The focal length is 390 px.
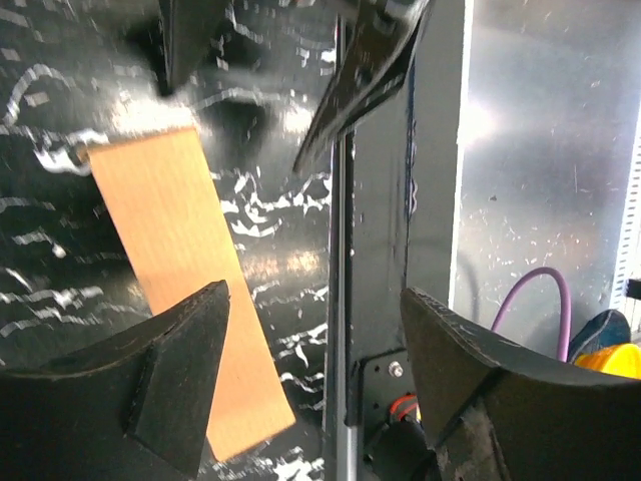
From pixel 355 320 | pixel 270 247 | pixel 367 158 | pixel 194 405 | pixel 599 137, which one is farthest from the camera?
pixel 599 137

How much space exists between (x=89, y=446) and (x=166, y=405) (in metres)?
0.028

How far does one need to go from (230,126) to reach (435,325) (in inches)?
8.82

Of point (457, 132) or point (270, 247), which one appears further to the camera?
point (457, 132)

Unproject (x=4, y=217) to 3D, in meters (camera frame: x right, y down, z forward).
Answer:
(-0.188, -0.016, 0.229)

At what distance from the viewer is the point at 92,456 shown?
0.065 m

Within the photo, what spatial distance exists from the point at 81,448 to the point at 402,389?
1.215ft

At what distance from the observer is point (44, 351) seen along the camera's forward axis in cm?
25.0

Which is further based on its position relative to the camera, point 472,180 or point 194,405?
point 472,180

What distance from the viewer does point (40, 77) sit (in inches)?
8.87

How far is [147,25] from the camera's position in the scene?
0.806 ft

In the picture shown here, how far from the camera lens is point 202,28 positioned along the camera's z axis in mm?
221

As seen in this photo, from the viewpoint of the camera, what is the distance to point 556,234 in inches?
19.21

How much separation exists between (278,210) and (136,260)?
0.144 m

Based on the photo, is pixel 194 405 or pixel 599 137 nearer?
pixel 194 405

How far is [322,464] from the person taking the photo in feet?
1.235

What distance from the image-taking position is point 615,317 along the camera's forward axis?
1.747 feet

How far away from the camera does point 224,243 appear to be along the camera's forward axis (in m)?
0.197

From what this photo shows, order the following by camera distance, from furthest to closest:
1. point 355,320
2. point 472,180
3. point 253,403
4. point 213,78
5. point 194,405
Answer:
point 472,180 → point 355,320 → point 213,78 → point 253,403 → point 194,405

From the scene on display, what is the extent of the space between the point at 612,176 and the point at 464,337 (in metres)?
0.573

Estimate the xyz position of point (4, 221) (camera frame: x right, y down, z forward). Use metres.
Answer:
(-0.188, -0.013, 0.229)

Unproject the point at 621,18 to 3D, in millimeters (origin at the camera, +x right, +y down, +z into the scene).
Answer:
(365, -275, 473)

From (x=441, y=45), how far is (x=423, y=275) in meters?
0.214
